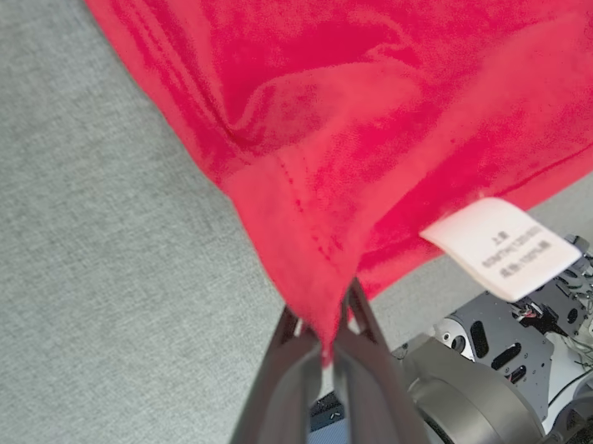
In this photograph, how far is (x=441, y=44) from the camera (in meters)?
0.169

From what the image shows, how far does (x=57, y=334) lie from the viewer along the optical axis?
14.4 centimetres

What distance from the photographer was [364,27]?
0.157 meters

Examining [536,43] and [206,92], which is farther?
[536,43]

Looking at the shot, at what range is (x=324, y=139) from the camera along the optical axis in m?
0.139

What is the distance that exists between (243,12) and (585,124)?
16.9 cm

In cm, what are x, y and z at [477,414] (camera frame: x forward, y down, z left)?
(37.4, 18.1, -17.0)

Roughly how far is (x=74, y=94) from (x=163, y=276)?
0.220 feet

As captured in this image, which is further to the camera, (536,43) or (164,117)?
(536,43)

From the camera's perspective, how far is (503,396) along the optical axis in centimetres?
38.7

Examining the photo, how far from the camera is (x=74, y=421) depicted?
15.7cm

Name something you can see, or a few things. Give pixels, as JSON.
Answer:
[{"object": "white care label", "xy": [505, 248]}]

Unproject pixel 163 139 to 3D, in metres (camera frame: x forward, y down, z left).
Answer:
(0.138, -0.027, 0.044)

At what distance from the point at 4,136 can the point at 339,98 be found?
0.347 ft

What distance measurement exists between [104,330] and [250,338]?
59mm

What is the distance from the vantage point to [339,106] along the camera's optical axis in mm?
142

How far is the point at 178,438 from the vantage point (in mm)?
184
